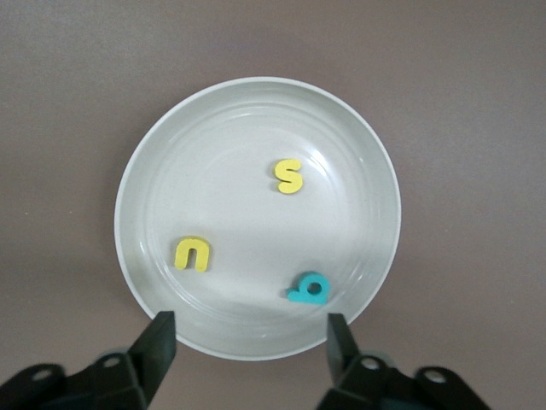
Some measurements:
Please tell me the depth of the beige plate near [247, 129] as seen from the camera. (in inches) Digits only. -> 9.0
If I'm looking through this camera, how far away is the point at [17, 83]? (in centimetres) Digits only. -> 20.5
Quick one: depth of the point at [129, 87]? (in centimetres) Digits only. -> 21.8
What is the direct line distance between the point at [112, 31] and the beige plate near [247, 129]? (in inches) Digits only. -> 4.2
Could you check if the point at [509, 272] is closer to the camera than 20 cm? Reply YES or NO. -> NO
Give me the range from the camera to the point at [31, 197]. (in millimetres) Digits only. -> 218
